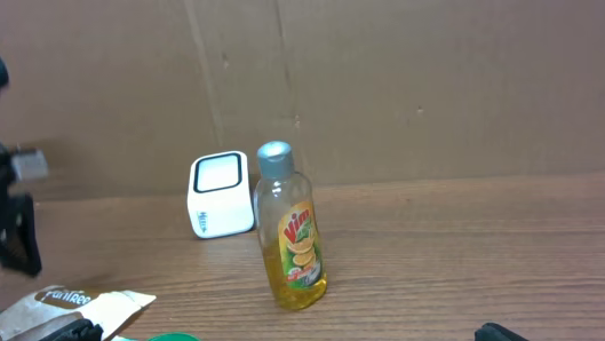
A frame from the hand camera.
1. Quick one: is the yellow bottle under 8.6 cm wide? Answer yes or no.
yes
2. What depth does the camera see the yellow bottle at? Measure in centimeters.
around 33.0 cm
